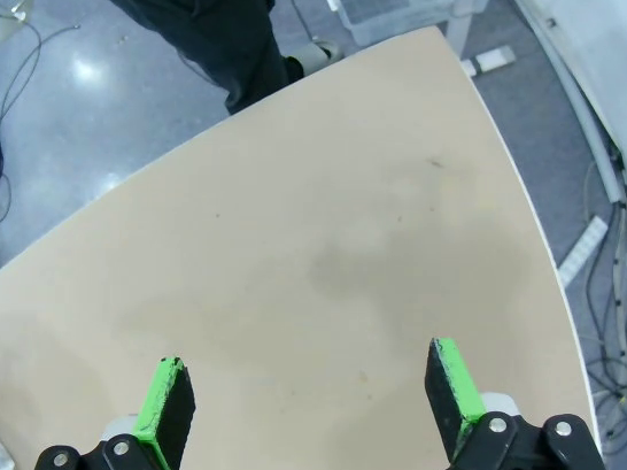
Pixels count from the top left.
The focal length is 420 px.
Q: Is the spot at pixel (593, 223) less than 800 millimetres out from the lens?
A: No.
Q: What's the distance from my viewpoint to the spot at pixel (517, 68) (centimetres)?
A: 128.1 centimetres.
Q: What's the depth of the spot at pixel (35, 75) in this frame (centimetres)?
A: 179.1 centimetres.
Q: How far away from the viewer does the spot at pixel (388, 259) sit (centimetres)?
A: 39.4 centimetres.
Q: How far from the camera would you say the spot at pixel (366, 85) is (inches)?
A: 16.2 inches.
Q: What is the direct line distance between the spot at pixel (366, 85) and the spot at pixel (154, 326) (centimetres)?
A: 35.7 centimetres.
